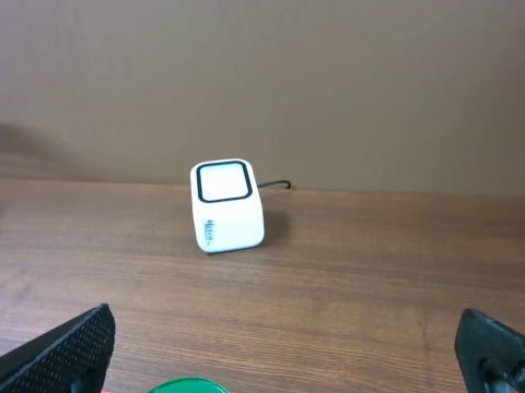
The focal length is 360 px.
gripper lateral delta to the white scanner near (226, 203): Left: 8 cm
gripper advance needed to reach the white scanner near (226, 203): 35 cm
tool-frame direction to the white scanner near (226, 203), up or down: Down
